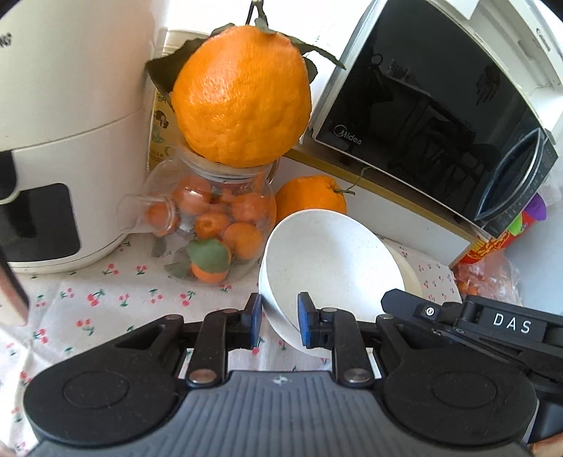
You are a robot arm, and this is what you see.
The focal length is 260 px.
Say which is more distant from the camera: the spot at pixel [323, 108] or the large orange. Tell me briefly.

The spot at pixel [323, 108] is farther.

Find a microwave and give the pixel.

[433, 109]

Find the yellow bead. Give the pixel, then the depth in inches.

There isn't a yellow bead in this view.

